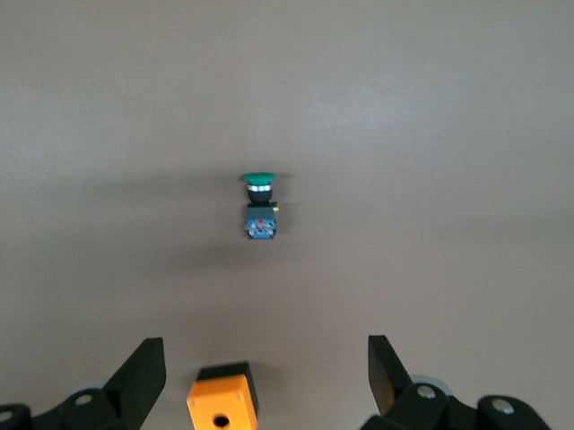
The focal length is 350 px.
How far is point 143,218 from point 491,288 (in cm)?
46.6

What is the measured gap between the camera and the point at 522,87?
40.4cm

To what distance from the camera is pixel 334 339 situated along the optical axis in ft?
1.564

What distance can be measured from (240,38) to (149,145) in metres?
0.169

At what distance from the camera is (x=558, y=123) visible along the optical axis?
1.350 ft

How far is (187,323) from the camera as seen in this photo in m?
0.476

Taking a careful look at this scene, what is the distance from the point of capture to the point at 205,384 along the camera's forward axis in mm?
455

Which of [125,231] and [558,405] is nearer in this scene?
[125,231]

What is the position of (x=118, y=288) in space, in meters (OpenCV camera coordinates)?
(-0.231, 0.098, 0.468)

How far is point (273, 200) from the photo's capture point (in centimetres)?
43.9

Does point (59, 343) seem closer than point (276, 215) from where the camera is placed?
No

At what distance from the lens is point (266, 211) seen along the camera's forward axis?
416 millimetres

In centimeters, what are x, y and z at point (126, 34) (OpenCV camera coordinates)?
(-19.1, -21.3, 40.2)

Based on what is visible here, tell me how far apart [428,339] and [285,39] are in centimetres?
42.9

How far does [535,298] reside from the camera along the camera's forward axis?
1.502ft

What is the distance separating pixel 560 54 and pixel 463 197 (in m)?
0.192
